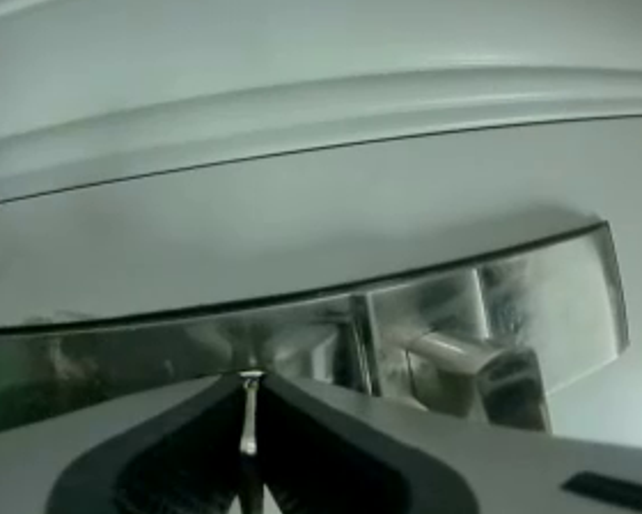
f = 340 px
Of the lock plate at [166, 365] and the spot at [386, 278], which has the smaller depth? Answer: The lock plate at [166, 365], it seems.
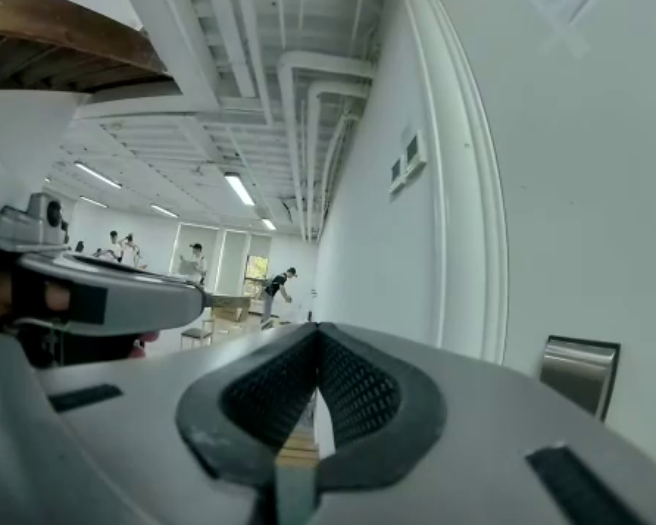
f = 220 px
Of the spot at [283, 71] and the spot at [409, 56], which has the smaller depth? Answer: The spot at [409, 56], it seems.
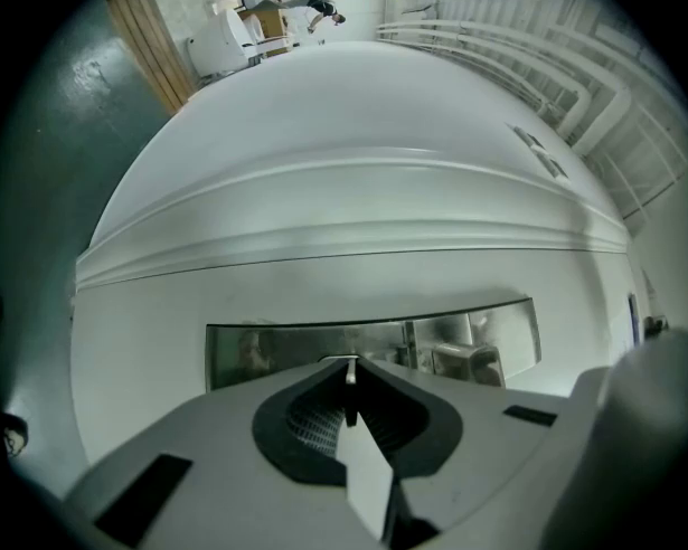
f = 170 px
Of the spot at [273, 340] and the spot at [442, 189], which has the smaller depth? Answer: The spot at [273, 340], it seems.
